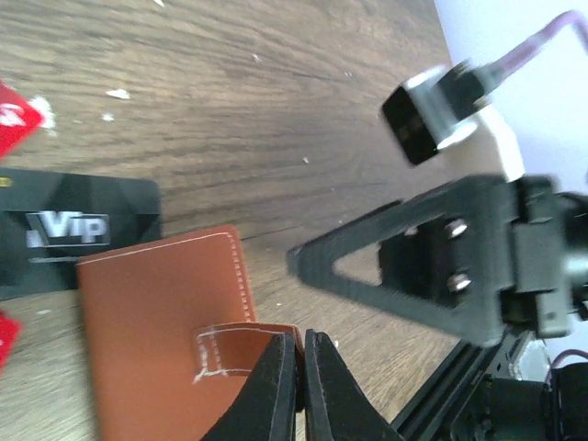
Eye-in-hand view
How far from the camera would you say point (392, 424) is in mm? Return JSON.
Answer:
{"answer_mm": 296}
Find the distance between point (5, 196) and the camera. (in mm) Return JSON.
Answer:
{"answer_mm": 148}
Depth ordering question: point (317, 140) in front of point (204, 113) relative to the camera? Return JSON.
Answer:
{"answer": false}
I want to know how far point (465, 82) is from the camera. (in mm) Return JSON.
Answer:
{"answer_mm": 170}
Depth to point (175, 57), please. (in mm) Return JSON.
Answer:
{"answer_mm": 221}
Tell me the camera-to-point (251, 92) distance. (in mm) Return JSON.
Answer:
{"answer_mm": 261}
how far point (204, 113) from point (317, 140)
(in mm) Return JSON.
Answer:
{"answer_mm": 107}
